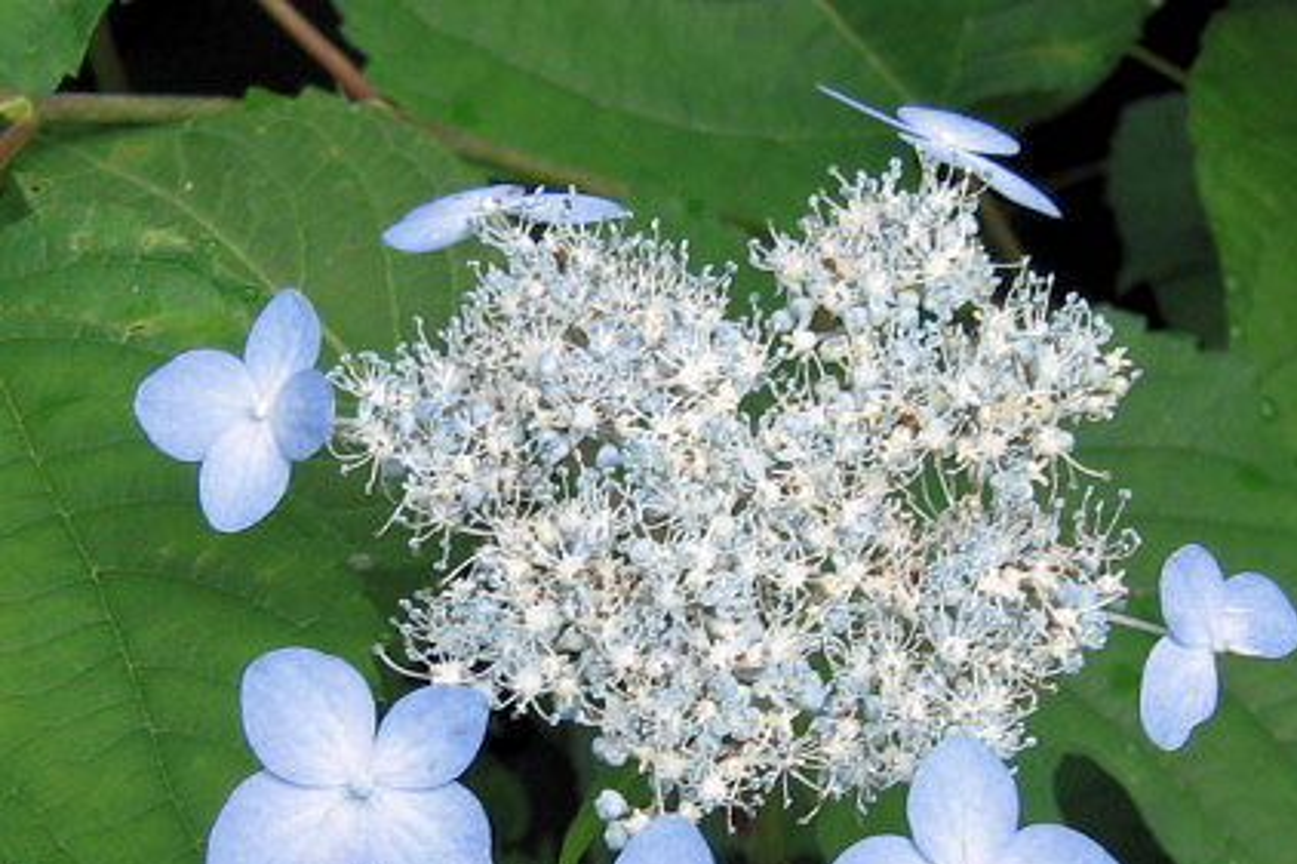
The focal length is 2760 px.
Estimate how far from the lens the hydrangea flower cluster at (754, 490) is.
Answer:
~248 millimetres
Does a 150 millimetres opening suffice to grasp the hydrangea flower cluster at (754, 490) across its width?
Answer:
yes
